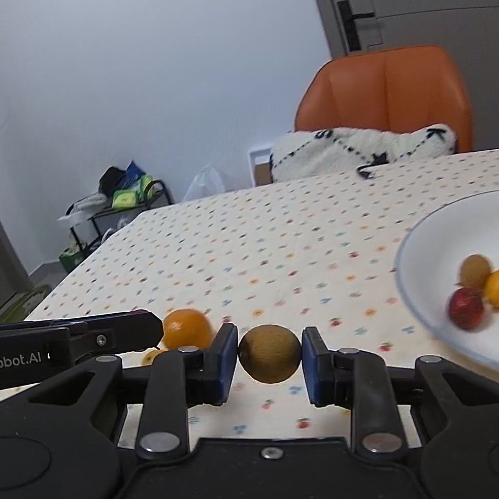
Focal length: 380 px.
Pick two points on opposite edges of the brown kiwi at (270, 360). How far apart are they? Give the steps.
True size ≈ 2.1 cm
Edge pixels: (270, 324), (270, 383)
Size in the image = 383 - 324 = 59 px
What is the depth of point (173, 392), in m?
0.07
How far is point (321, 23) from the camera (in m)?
1.45
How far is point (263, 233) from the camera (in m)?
0.43
